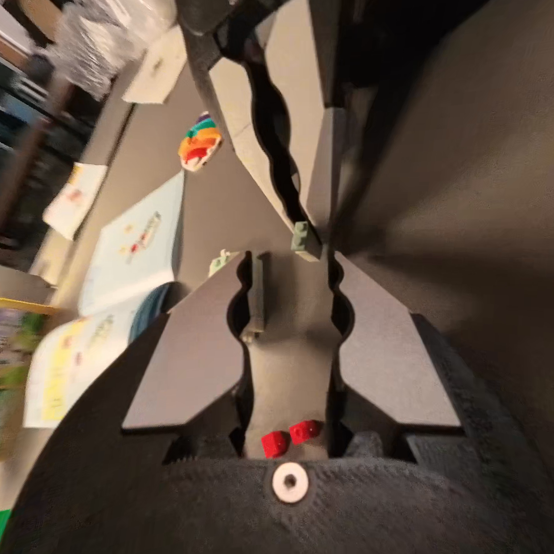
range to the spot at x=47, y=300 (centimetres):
49.2
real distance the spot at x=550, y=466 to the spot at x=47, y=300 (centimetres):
60.9
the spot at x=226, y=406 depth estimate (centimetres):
6.8
